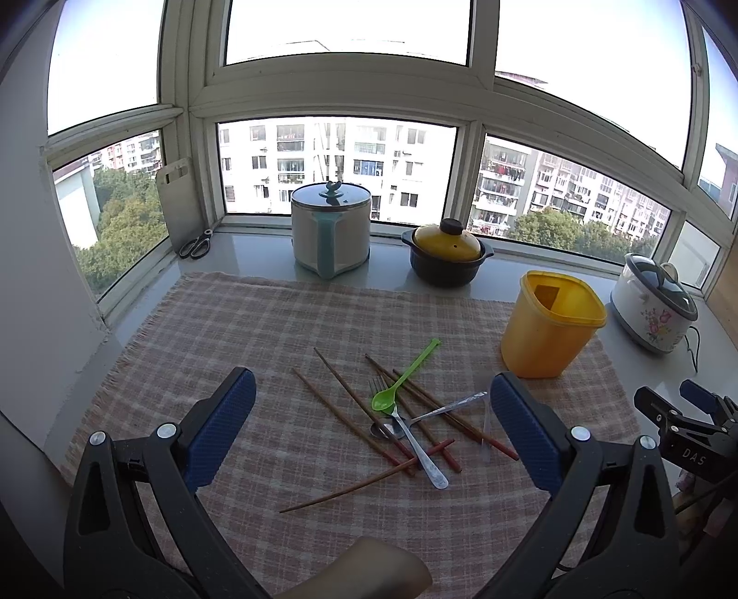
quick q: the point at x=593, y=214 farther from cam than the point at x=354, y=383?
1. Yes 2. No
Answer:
1. Yes
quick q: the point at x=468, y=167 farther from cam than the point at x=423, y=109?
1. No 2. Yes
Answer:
2. Yes
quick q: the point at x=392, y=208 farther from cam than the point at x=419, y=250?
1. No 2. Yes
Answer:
2. Yes
